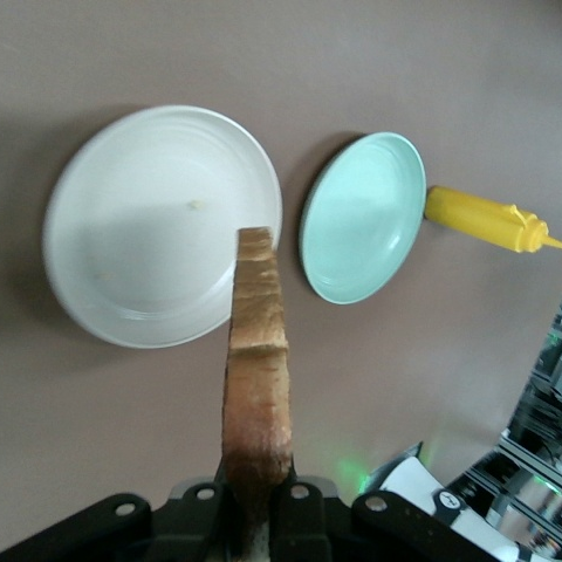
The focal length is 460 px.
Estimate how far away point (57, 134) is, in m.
0.30
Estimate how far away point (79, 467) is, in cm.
41.9
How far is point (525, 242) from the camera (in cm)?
53.8
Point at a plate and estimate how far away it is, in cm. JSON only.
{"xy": [152, 199], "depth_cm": 36.1}
